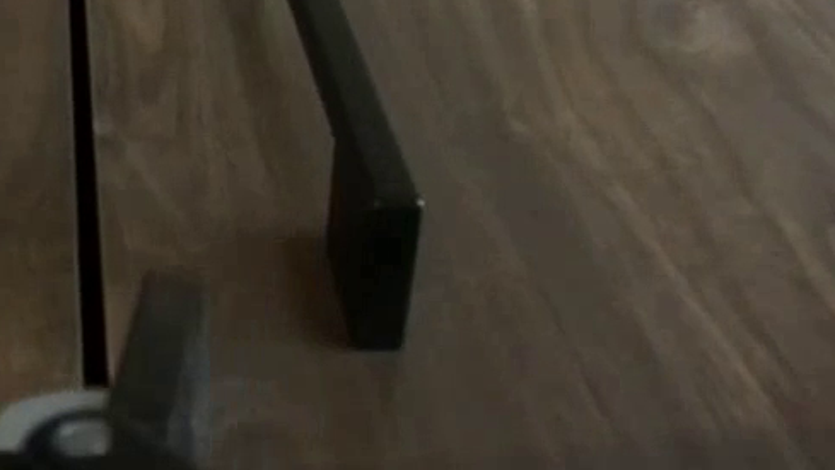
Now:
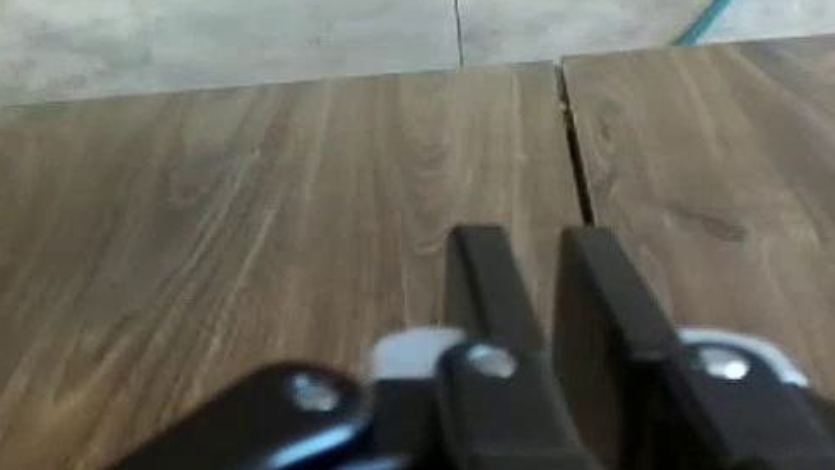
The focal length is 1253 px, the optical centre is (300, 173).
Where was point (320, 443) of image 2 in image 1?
on the gripper
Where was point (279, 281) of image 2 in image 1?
out of view
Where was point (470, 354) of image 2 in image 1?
on the gripper
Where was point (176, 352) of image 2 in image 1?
out of view
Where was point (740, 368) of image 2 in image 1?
on the gripper
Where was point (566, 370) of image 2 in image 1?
on the gripper
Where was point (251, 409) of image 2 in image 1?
on the gripper
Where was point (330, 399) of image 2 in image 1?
on the gripper
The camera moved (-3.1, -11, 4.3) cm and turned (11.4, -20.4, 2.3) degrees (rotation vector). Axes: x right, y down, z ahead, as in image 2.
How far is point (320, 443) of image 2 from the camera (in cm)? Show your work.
Match in image 1: it moves with the camera, so can't triangulate
Depth ≈ 11.4 cm
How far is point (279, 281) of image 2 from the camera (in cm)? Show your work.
Match in image 1: out of view, so can't triangulate
Depth ≈ 55.8 cm
